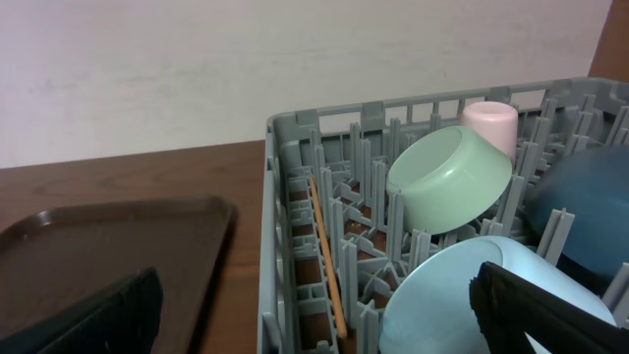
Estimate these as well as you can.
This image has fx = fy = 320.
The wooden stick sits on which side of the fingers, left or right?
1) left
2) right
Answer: 2
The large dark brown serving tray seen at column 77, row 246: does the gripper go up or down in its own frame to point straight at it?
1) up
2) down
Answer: 2
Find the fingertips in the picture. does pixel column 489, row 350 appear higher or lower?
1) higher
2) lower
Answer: 2
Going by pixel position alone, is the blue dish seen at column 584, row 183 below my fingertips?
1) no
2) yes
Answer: 1
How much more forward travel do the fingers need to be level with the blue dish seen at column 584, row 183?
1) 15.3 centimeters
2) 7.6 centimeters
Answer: 1
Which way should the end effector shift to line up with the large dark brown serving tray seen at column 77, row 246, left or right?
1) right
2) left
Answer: 2
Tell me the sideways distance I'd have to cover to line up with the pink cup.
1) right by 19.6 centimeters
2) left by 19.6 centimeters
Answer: 1
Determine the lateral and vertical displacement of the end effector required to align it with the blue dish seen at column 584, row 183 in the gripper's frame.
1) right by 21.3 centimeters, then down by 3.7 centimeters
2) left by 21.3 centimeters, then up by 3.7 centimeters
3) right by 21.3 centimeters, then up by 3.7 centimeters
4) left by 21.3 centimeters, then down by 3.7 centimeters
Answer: 1
